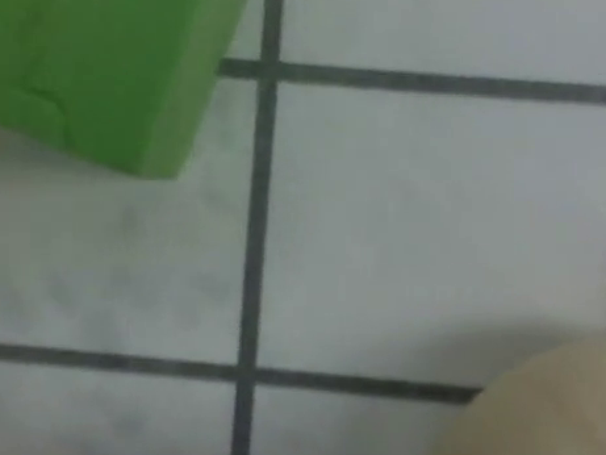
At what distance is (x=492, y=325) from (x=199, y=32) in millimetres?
55

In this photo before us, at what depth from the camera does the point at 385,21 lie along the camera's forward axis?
160mm

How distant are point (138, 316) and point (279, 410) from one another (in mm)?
23

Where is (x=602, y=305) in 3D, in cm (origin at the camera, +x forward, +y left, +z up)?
(15.7, -3.9, -1.0)

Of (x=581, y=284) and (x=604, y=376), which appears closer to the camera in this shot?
(x=604, y=376)

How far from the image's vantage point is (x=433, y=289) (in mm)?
159

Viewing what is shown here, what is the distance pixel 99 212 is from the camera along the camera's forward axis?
0.16 meters

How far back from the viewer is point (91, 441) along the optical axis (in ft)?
0.53

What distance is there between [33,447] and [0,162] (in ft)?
0.13

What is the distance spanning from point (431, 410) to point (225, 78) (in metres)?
0.05

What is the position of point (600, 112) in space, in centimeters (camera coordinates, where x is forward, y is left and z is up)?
(15.8, -3.8, 1.5)

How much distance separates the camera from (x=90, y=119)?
0.13 meters

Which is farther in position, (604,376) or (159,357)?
(159,357)

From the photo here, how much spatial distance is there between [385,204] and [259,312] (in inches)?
0.87

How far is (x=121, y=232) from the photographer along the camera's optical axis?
6.35 inches

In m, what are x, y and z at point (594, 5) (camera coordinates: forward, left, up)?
(0.158, -0.037, 0.028)

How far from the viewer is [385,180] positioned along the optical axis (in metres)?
0.16

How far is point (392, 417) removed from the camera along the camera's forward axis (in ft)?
0.52

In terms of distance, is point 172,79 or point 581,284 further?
point 581,284

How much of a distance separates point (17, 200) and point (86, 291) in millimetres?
15

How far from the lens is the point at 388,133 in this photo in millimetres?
159
